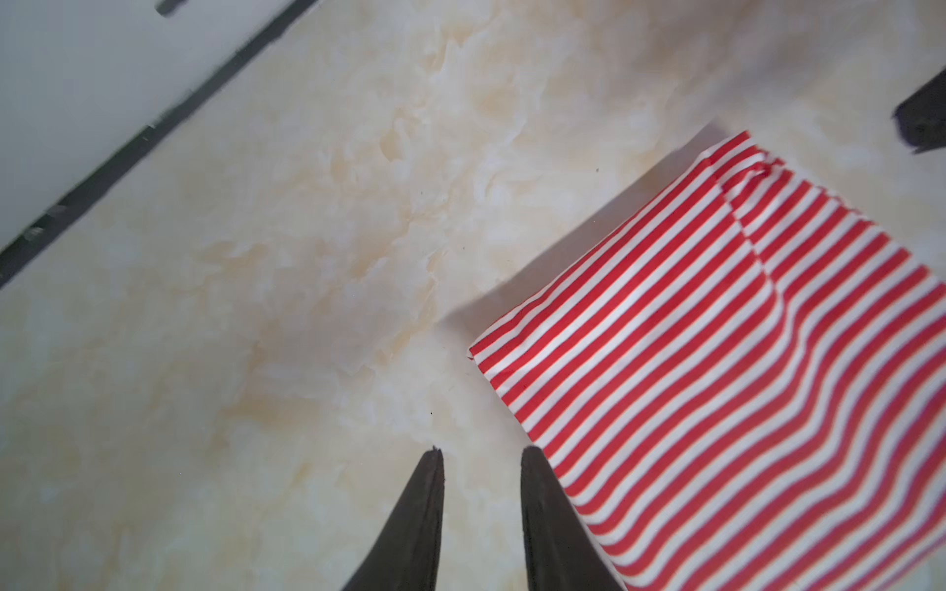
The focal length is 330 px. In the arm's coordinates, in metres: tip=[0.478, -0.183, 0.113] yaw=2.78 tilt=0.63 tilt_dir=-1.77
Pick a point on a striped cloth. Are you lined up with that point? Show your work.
Striped cloth: at (717, 374)
Going straight down, the gripper lands at: (494, 408)
Gap right in the image ≈ 0.121 m
Gap up in the image ≈ 0.018 m
Image right, in the arm's axes = (cos(yaw), sin(yaw)) = (cos(2.78), sin(2.78)) = (-0.935, 0.354)
Image up, in the arm's axes = (-sin(yaw), cos(yaw)) = (-0.354, -0.935)
Move = gap right × image right + gap up × image up = 0.121 × (-0.935, 0.354) + 0.018 × (-0.354, -0.935) = (-0.120, 0.026) m
Target = tip + move = (0.478, -0.183) + (-0.120, 0.026) = (0.358, -0.157) m
Length of the move = √((-0.120)² + 0.026²) = 0.123 m
Lined up (within 0.02 m)? 0.123 ≥ 0.02, so no
